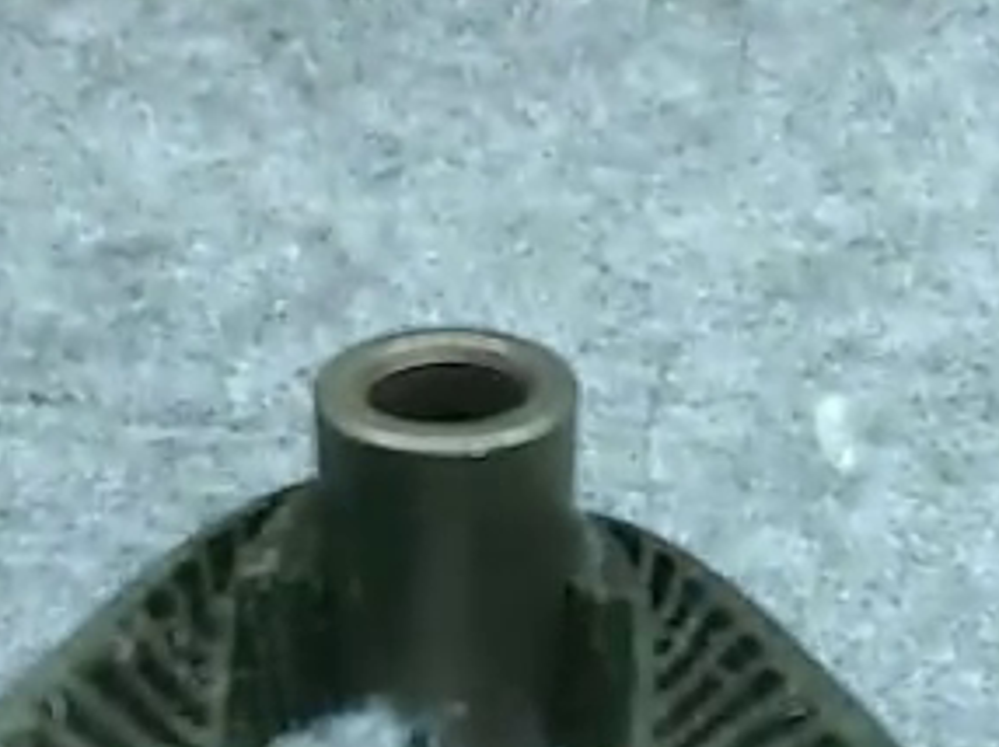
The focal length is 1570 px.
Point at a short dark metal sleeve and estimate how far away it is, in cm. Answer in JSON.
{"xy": [455, 539], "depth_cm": 10.7}
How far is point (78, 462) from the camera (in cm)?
19.1
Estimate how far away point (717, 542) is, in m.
0.186
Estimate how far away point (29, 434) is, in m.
0.192
